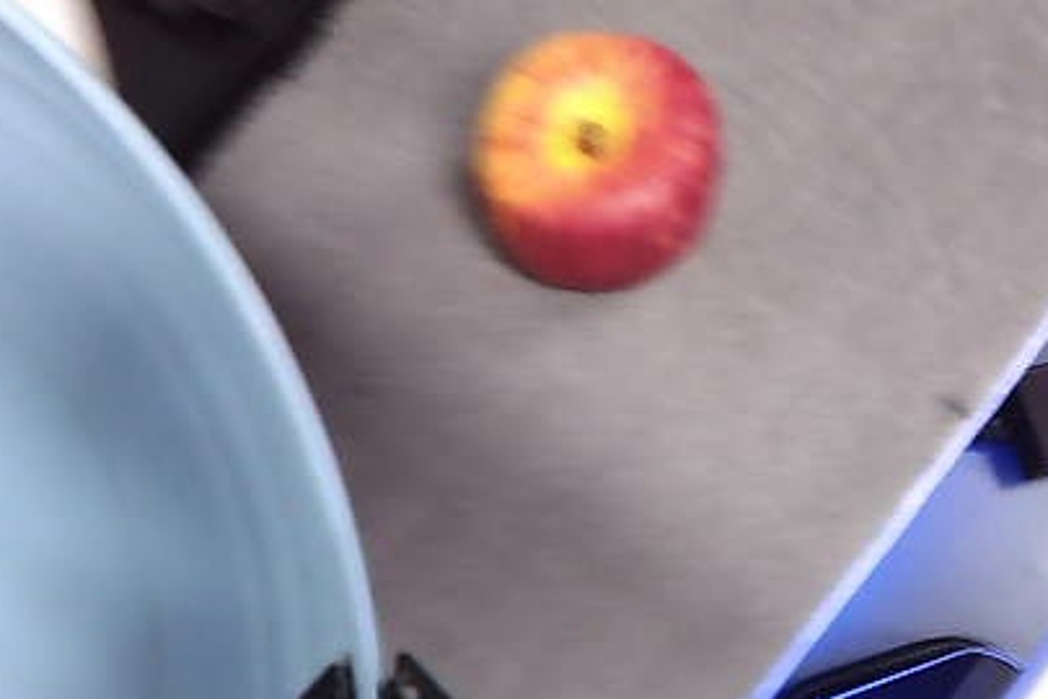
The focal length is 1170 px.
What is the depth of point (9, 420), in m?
0.169
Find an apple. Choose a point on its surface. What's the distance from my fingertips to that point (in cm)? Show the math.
Where the fingertips would meet: at (373, 694), depth: about 13.3 cm
Apple: at (599, 133), depth: about 32.6 cm
Forward = object depth - fingertip depth = 32.6 - 13.3 = 19.3 cm
Right of the fingertips: about 6.2 cm
Down from the fingertips: about -11.7 cm
Straight-line distance = sqrt(forward^2 + right^2 + down^2) = sqrt(19.3^2 + 6.2^2 + (-11.7)^2) = 23.4 cm
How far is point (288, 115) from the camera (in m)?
0.417
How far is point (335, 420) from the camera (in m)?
0.379
